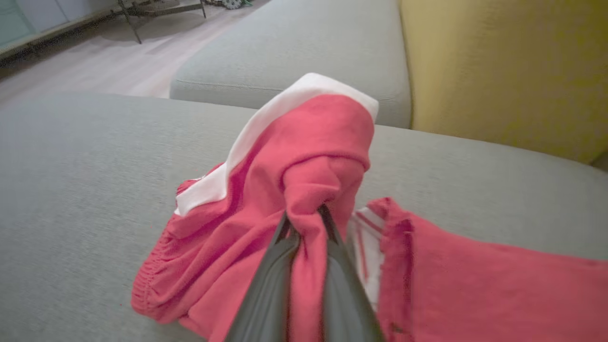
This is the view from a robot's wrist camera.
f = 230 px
Question: Guess how far point [46, 282] is from the lens. I need it in inches.
Answer: 6.9

Question: which is nearer, point [233, 126] or point [420, 85]
Answer: point [233, 126]

Question: Between point [560, 152] and point [55, 136], which is at greater depth?
Answer: point [560, 152]

Question: Please tell me whether point [502, 28] or point [59, 80] is farther from the camera.
Answer: point [59, 80]

